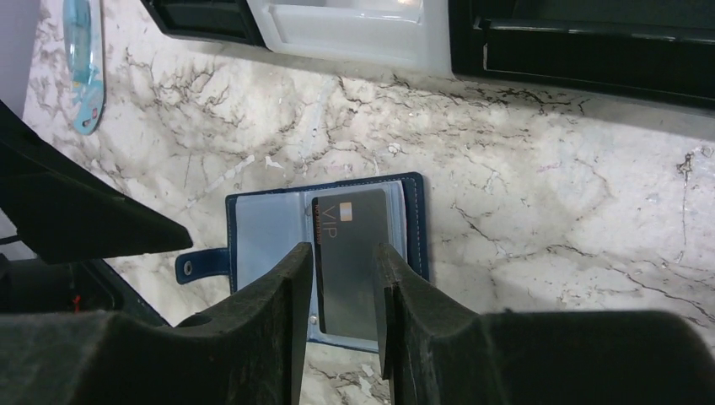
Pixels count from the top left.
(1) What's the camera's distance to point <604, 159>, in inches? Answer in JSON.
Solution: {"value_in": 6.3}
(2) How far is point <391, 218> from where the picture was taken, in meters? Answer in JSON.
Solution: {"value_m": 0.203}
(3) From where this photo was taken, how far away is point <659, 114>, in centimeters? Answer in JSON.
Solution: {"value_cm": 15.1}
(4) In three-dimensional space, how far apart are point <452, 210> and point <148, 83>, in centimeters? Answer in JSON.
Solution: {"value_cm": 32.0}
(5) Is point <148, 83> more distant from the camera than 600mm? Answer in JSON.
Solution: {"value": false}
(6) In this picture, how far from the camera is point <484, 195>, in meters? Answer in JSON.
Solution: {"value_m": 0.188}
